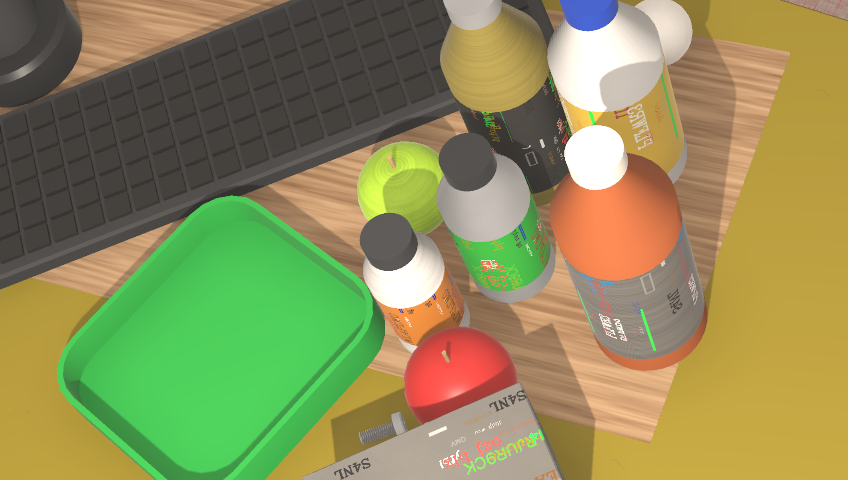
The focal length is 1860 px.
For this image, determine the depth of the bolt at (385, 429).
108 cm
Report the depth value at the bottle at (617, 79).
102 cm
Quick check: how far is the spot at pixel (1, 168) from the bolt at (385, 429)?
34 cm
